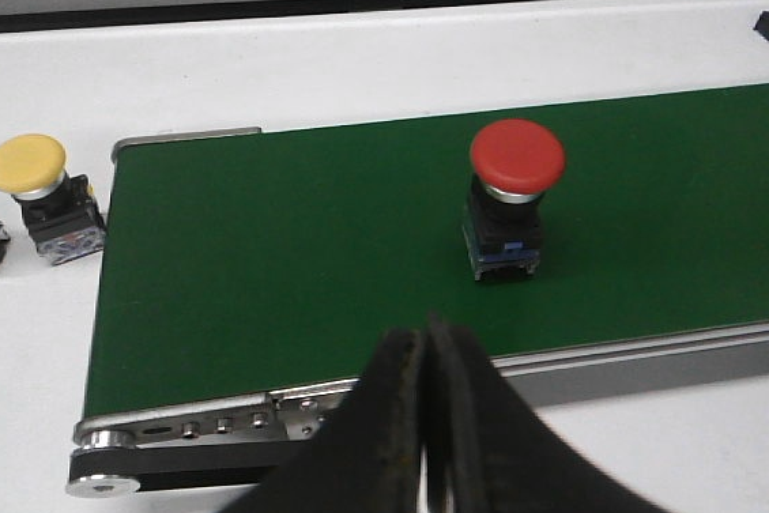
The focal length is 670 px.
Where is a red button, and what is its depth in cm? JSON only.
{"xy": [519, 157], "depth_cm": 26.4}
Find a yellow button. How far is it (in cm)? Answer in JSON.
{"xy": [26, 163], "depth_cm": 34.5}
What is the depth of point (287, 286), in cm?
31.6
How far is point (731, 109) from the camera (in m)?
0.392
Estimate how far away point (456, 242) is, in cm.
33.3
